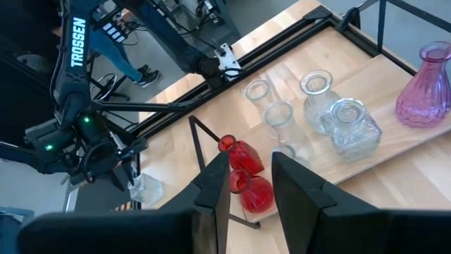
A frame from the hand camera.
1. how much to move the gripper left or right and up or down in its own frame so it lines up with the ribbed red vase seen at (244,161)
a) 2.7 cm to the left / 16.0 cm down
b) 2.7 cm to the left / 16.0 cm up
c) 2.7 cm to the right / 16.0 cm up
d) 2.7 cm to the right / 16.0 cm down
d)
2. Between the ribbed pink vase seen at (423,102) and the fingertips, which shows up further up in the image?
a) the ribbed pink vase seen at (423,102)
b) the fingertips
a)
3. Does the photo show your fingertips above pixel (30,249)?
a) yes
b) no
a)
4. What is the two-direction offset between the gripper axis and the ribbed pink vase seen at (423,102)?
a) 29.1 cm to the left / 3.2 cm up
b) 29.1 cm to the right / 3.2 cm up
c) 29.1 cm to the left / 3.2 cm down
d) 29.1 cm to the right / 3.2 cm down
d)
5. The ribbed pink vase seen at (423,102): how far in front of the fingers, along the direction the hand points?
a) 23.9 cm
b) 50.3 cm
a)
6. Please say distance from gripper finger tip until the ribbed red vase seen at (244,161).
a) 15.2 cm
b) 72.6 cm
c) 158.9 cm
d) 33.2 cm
d)
